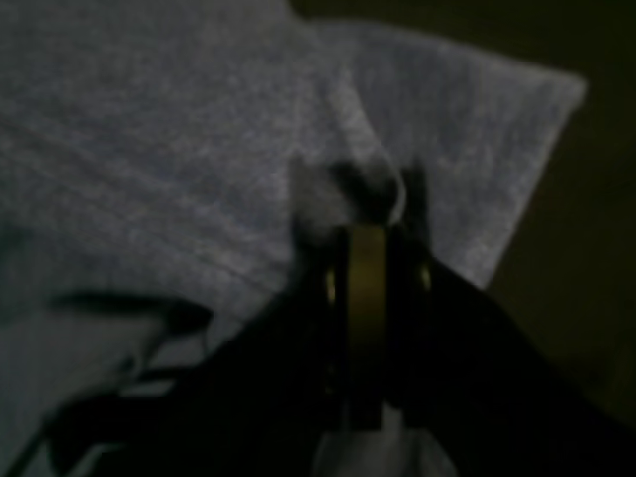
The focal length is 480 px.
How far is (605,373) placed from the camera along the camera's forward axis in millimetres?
184

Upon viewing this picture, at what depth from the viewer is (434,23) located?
0.617 ft

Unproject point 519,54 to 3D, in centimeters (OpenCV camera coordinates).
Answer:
(8.4, -7.6, 19.3)

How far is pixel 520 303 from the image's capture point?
181 millimetres

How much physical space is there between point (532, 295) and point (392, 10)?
0.124 metres

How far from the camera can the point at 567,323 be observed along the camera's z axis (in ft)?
0.606

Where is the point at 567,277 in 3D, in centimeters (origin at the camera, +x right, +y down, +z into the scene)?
(10.4, 1.6, 18.6)

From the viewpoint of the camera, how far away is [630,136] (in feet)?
0.647

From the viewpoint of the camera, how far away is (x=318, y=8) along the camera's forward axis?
0.180m

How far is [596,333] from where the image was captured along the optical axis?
18.6 cm

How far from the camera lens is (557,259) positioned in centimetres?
18.6

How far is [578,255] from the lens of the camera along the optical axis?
0.188 metres

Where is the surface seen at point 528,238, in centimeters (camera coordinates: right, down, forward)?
(8.5, 0.0, 18.5)
